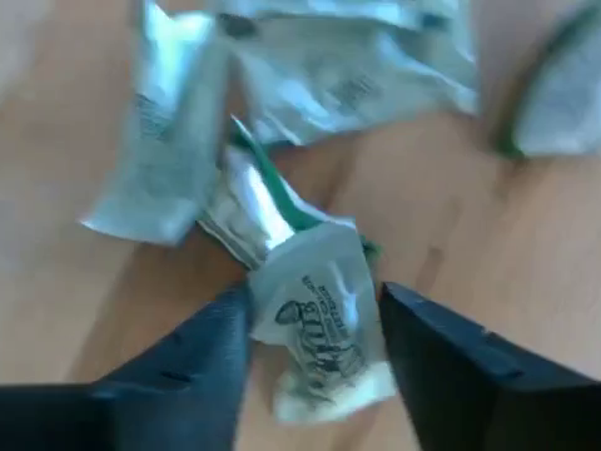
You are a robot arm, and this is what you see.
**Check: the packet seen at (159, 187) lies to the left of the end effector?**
yep

